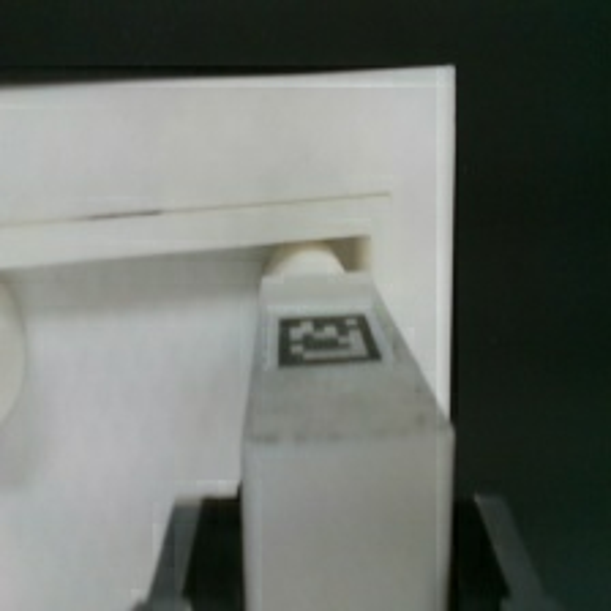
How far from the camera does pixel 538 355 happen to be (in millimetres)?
178

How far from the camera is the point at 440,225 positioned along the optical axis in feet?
0.445

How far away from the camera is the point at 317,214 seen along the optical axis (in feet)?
0.431

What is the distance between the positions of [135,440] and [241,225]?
0.230 ft

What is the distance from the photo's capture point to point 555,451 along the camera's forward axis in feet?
0.608

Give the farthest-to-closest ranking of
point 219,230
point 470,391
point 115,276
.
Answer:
point 470,391
point 115,276
point 219,230

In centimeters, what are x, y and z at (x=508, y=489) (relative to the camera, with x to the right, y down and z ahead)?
(8.5, 4.5, 18.5)

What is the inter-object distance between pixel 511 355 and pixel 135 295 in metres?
0.148

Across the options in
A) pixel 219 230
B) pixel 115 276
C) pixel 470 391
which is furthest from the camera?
pixel 470 391

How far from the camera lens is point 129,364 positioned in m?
0.158

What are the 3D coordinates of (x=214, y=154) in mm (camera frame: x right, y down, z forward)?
(-28, -24, 125)

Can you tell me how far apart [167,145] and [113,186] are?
1.7 centimetres

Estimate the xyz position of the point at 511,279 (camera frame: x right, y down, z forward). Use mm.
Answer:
(80, -5, 173)

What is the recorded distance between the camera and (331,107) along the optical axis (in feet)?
0.417

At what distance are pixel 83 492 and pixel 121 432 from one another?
0.020m

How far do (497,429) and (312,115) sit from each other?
11.2 cm

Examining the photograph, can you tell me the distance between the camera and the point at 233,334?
0.162 meters

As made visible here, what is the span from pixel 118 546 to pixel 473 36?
0.172 meters

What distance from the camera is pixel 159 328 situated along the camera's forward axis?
0.158 m

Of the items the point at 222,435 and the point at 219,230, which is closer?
the point at 219,230

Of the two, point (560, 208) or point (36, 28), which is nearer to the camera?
point (36, 28)

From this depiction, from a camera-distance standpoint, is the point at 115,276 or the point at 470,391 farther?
the point at 470,391

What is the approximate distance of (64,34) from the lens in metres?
0.142
